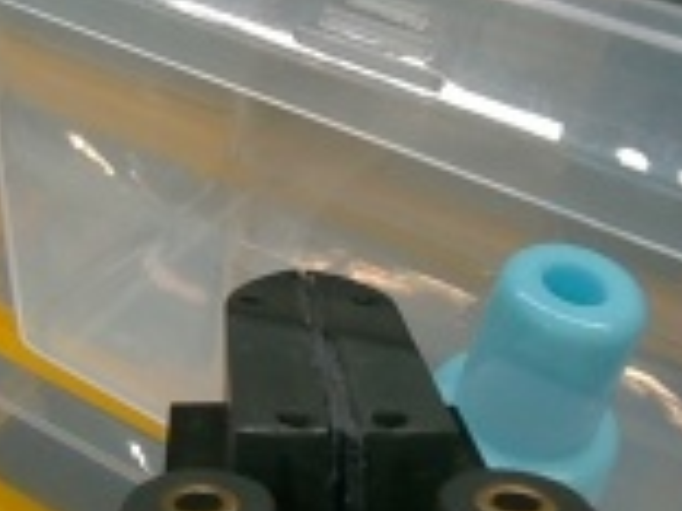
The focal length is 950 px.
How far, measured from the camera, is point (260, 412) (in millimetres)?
86

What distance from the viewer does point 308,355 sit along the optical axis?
0.099 m

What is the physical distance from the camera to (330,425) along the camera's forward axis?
0.085 m

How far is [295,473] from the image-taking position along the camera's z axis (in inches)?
3.30

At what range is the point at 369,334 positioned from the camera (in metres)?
0.109

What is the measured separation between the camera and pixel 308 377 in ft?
0.306
